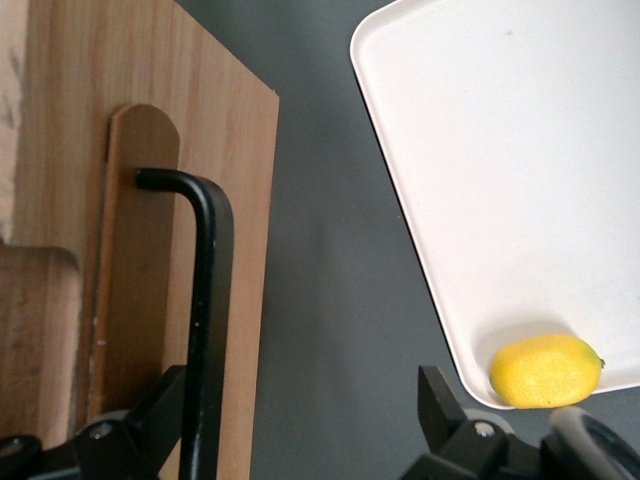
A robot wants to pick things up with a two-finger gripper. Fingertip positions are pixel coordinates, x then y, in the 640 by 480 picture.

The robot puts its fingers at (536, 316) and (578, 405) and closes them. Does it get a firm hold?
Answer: Yes

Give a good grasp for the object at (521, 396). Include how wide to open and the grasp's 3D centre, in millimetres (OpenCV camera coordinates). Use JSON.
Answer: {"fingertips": [[518, 321], [540, 411]], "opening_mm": 78, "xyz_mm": [173, 107, 324]}

